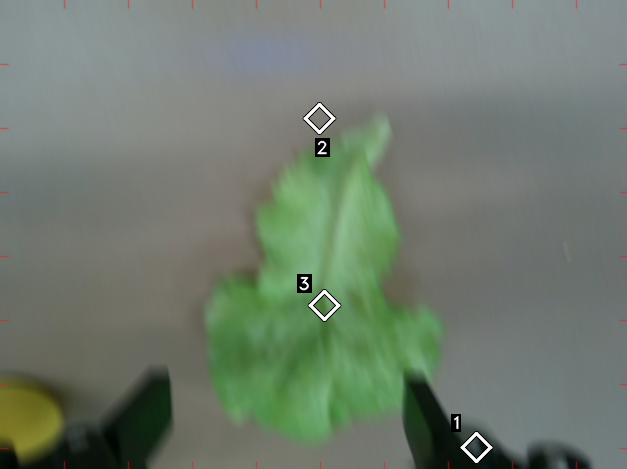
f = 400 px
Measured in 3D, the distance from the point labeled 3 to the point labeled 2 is 3.3 inches.
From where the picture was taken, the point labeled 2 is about 6.7 inches away.
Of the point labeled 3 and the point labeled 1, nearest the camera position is the point labeled 1.
